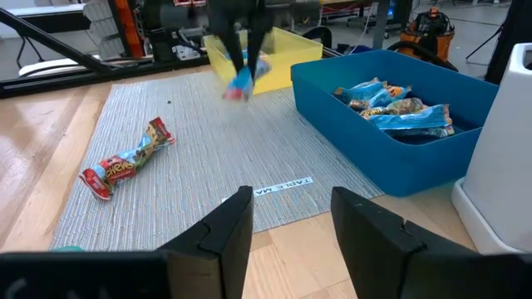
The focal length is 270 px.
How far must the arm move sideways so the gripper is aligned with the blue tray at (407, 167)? Right: 114 millimetres.
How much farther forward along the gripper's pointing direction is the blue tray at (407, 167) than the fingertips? About 124 millimetres.
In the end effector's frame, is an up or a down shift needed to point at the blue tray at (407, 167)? Down.
